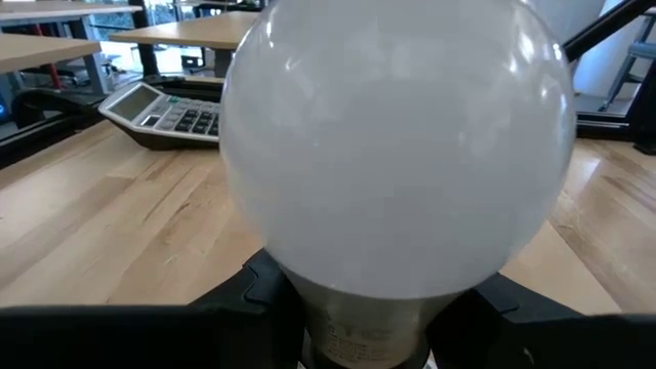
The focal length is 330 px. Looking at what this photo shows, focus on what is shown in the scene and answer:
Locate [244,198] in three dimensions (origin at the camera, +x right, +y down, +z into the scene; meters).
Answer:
(-0.016, 0.002, 0.062)

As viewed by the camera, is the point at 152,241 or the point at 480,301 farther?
the point at 152,241

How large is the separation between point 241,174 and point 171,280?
0.14 m

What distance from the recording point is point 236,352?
0.04 metres

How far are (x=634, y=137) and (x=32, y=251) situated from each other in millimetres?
566

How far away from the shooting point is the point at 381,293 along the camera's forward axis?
0.06 m

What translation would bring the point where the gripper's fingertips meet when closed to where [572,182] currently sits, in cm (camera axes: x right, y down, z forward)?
(20.3, -2.3, 18.0)

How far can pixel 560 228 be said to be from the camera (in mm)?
232

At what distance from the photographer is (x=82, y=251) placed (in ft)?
0.60

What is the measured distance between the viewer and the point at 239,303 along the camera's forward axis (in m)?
0.06

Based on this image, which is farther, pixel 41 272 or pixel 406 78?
pixel 41 272

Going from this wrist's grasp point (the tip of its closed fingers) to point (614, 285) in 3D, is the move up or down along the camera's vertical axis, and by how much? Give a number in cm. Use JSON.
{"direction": "down", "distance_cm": 3.8}

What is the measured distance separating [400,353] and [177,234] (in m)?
0.17

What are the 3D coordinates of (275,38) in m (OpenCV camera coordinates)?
(-0.009, -0.025, 0.055)

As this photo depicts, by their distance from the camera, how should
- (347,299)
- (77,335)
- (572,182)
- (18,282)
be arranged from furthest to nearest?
1. (572,182)
2. (18,282)
3. (347,299)
4. (77,335)

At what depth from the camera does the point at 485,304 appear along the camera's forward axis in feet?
0.20

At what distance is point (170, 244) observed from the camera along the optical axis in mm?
194

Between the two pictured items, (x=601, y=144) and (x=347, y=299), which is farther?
(x=601, y=144)

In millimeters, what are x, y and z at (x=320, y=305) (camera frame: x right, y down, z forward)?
(-2, 24, 68)

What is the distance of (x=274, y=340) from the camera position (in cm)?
6.1

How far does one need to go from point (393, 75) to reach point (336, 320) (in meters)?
0.05

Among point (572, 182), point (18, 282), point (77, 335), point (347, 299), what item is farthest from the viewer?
point (572, 182)

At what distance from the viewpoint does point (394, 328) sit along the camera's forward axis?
0.223 feet

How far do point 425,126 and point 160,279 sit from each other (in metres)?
0.17

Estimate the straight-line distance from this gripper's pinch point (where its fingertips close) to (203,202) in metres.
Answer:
0.15

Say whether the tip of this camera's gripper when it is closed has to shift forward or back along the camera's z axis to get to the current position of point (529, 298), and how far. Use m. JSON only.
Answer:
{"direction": "back", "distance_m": 0.047}
